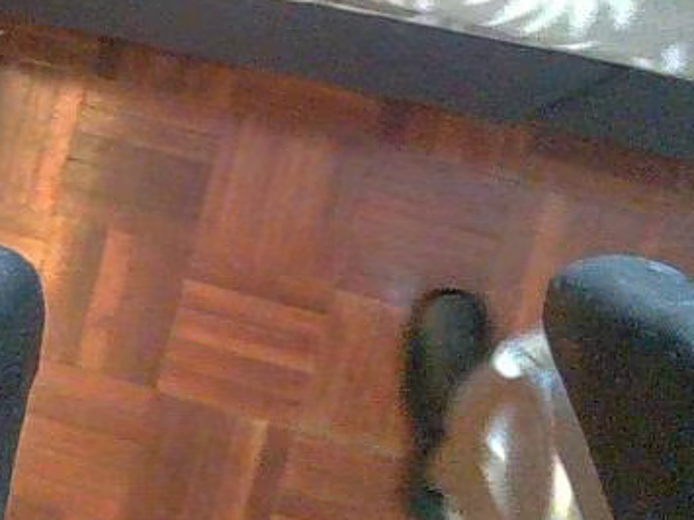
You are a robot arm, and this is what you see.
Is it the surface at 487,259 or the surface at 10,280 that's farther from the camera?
It would be the surface at 487,259.
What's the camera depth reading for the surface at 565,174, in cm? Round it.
69 centimetres from the camera.
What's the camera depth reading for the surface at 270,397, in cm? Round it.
Estimated at 69 centimetres.
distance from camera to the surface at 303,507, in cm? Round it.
Roughly 70 centimetres from the viewpoint.
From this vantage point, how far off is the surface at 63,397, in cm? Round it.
The surface at 63,397 sits about 68 centimetres away.
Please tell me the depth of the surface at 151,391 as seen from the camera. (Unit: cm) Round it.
Around 69 centimetres.
